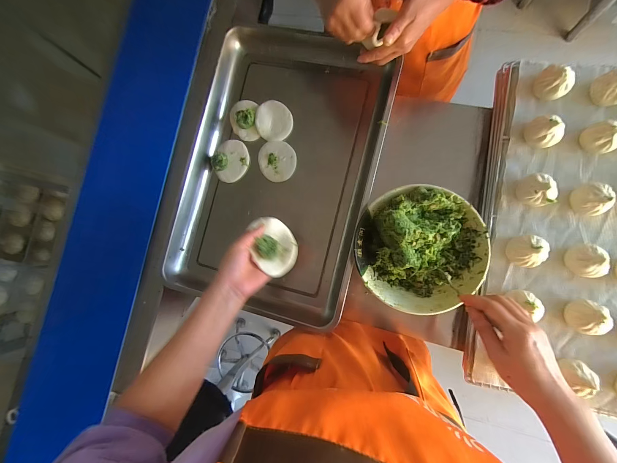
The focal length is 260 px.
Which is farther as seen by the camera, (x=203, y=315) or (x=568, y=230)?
(x=568, y=230)

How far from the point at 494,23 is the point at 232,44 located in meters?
1.25

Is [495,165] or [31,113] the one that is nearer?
[495,165]

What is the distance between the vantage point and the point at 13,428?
0.54 metres

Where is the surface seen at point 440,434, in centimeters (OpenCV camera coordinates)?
(11.8, 18.2, 23.7)

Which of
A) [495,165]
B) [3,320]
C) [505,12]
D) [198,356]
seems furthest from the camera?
[505,12]

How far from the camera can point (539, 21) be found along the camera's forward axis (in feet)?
3.65

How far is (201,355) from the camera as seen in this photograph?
1.142 feet

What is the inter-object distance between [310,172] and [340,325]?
334mm

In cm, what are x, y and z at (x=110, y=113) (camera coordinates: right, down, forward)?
(-42.7, -25.4, 56.6)

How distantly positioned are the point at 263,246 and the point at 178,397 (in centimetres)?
22.5

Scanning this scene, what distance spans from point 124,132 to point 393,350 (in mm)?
757

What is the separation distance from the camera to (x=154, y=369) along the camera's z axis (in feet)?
1.04

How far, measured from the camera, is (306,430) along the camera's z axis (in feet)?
0.71

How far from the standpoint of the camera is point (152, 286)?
21.97 inches

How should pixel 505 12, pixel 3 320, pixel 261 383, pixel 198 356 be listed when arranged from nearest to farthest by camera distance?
pixel 198 356, pixel 261 383, pixel 3 320, pixel 505 12

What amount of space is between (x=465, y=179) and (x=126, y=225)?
83.0 centimetres

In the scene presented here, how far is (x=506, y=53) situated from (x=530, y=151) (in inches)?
42.49

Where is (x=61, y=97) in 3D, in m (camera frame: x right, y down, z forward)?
(-1.192, -0.646, 1.265)

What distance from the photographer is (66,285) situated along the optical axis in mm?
578

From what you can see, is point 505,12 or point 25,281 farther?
point 505,12

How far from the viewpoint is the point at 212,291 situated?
14.55 inches

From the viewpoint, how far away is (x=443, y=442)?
22.9 centimetres
